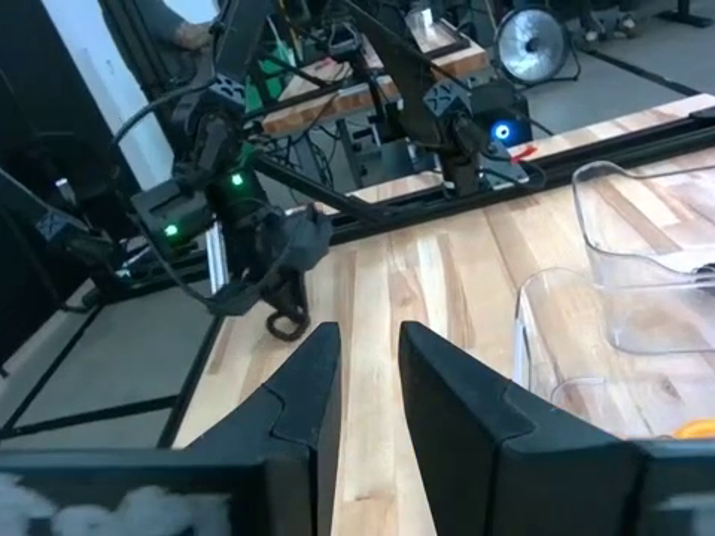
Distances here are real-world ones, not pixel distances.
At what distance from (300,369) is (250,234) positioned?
17.98 inches

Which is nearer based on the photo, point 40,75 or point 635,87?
point 40,75

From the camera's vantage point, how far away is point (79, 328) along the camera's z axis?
2694mm

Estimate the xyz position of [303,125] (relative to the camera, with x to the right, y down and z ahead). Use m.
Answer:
(-0.192, -0.498, 1.685)

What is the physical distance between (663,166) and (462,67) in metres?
1.02

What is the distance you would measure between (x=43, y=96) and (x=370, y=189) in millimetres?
2795

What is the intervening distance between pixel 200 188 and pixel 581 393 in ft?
1.28

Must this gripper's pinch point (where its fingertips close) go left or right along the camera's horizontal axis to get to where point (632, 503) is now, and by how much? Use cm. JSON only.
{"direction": "right", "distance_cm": 1.7}

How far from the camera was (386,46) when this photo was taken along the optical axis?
1.888 feet

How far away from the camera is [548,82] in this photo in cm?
367.5

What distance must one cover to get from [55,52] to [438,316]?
3332 millimetres

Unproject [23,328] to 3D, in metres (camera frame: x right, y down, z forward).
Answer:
(-1.898, 0.343, 2.634)

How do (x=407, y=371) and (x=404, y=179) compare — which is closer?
(x=407, y=371)

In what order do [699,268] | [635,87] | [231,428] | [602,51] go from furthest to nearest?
[602,51]
[635,87]
[699,268]
[231,428]

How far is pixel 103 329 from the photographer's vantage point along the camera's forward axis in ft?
8.58

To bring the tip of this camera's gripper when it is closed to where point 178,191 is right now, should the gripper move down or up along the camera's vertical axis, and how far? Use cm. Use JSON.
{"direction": "up", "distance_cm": 9.5}

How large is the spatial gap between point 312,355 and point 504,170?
2.237 ft

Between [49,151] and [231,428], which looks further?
[49,151]

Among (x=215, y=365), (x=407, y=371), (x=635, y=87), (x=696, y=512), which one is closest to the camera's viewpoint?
(x=696, y=512)

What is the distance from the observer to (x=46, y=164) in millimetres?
2457

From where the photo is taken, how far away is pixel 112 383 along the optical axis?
214.6 centimetres

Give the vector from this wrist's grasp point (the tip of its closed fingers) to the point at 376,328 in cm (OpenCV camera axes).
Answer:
(1.5, 5.0, 43.6)

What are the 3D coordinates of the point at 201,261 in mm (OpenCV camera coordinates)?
(-265, -12, 811)

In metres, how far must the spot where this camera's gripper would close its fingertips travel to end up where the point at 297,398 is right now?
0.04

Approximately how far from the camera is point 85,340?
8.460 ft

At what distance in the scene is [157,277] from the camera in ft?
2.68

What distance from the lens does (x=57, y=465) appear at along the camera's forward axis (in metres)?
0.03
